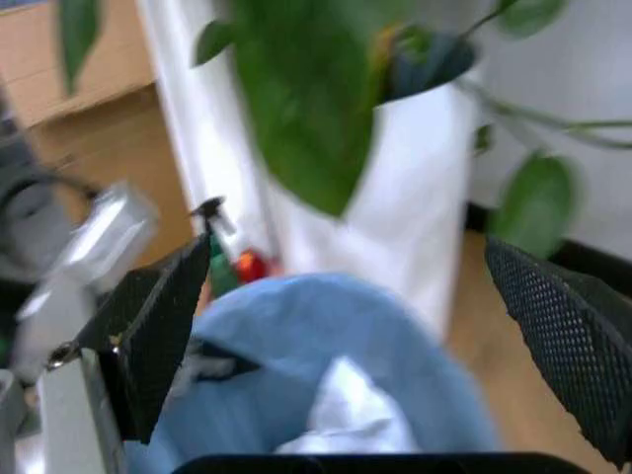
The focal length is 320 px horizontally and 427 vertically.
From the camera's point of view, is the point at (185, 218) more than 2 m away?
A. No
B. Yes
A. No
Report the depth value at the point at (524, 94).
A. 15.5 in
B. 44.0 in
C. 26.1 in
C. 26.1 in
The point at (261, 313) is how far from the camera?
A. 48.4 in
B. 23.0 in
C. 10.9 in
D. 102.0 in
C. 10.9 in
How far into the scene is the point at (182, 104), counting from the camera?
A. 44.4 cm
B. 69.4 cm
B. 69.4 cm
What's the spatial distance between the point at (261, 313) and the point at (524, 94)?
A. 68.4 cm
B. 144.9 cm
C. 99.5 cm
A. 68.4 cm
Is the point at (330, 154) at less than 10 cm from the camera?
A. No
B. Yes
A. No
